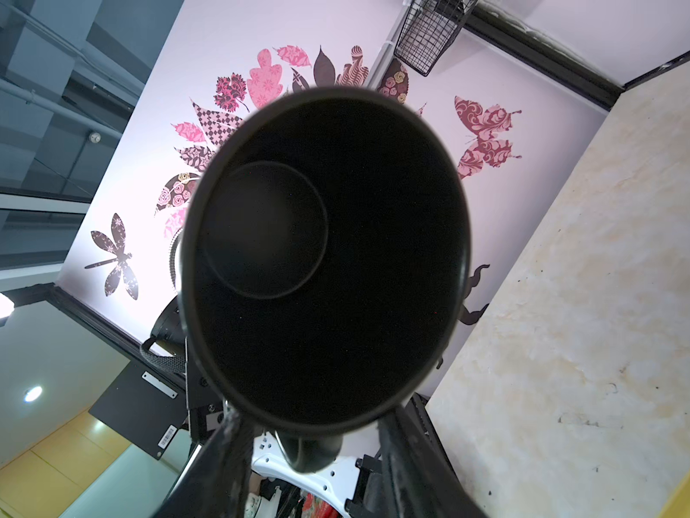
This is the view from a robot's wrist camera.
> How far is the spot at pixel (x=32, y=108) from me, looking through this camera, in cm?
Somewhere near 155cm.
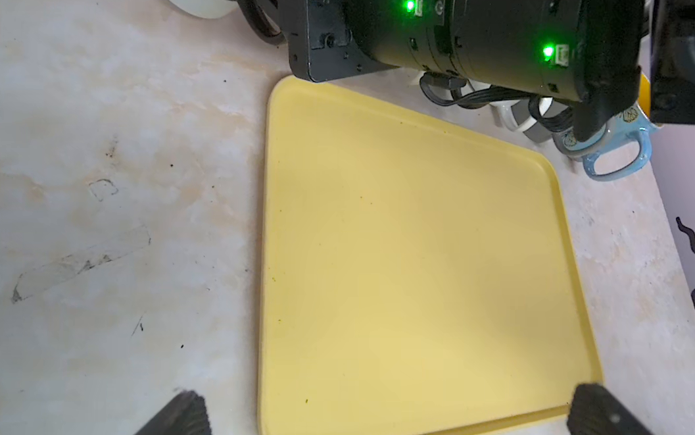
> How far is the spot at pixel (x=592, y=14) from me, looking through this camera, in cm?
Somewhere near 12cm.
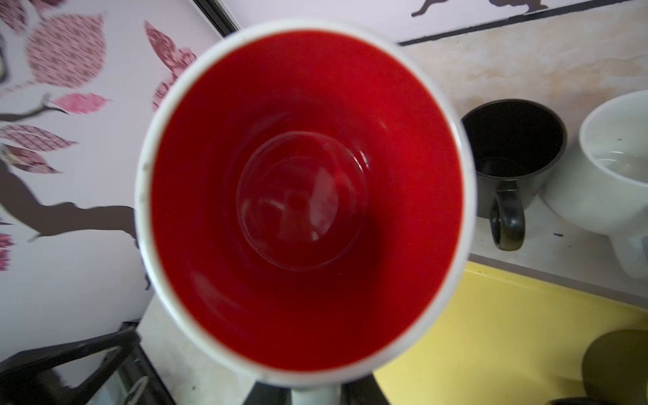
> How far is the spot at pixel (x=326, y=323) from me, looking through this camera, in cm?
Somewhere near 7cm.
